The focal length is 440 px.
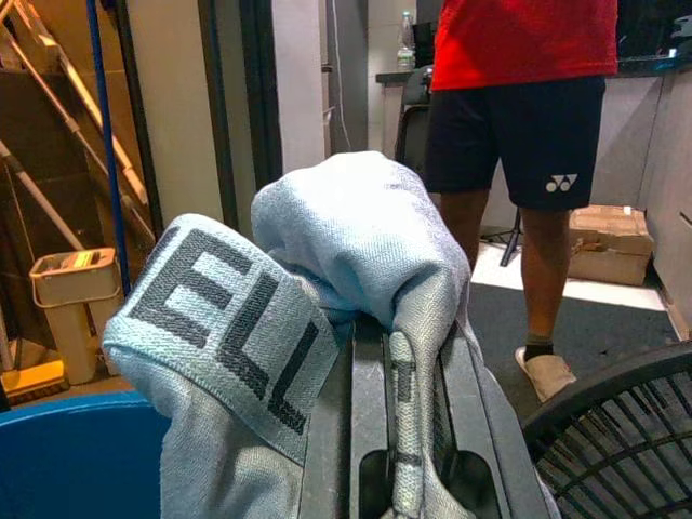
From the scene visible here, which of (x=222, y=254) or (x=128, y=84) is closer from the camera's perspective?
(x=222, y=254)

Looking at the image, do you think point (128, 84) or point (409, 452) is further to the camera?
point (128, 84)

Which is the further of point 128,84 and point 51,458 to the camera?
point 128,84

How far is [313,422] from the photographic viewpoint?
0.073 metres

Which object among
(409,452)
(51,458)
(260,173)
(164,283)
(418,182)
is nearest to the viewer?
(409,452)

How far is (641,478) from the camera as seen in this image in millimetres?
295

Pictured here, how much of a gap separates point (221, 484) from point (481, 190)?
995 mm

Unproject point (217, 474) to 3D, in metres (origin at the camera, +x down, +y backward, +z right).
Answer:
(0.040, -0.080, -0.024)

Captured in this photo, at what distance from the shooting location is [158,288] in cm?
8.7

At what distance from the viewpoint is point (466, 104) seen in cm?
91.7

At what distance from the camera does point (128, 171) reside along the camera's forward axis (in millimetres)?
1223

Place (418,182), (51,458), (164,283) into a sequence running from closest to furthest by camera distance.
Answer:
1. (164,283)
2. (418,182)
3. (51,458)

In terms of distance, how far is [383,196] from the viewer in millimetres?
102

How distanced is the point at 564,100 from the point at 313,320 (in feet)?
2.992

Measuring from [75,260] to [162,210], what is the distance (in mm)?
309

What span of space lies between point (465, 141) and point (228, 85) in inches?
20.54

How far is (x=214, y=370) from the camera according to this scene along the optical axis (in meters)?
0.082

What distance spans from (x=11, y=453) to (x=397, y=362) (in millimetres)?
271

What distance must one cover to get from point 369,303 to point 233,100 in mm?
932

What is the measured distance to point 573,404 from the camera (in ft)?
0.854

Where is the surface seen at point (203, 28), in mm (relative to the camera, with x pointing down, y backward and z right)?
(-429, -829, -272)

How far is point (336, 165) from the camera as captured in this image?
0.390ft

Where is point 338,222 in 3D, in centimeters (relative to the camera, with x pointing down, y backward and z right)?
(-0.7, -9.4, -0.2)
